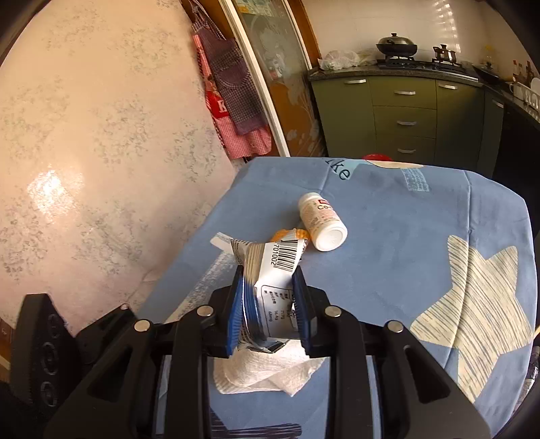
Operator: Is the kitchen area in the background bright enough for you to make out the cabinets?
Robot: Yes, it's well lit.
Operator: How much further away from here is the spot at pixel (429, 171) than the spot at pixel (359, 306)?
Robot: approximately 6.9 cm
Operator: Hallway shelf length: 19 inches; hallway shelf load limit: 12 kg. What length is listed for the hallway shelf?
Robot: 19 inches
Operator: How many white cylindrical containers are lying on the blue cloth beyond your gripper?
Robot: One
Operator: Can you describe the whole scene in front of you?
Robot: A black gripper is holding a crumpled silver wrapper with a barcode over a table covered in blue cloth with pale patterns. A white cylindrical container lies on the table beyond it. In the background are green kitchen cabinets with a stove and pots on the counter, and bags hang near a pale textured wall.
